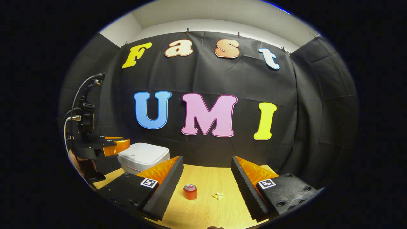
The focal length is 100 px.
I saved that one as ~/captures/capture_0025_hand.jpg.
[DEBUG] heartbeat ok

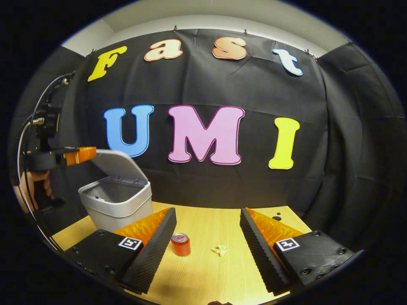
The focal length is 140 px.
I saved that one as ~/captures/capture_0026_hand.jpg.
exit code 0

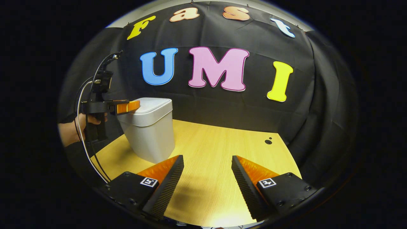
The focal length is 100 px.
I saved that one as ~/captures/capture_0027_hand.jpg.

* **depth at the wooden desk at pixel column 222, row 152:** 51 cm
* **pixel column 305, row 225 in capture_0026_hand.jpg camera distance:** 47 cm
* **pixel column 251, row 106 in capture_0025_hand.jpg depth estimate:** 64 cm
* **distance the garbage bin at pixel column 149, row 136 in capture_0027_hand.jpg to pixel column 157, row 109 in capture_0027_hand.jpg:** 11 cm
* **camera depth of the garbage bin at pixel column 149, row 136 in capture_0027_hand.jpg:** 31 cm
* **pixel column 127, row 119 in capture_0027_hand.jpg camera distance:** 29 cm
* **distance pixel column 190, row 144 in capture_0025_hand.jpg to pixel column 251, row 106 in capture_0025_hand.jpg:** 52 cm
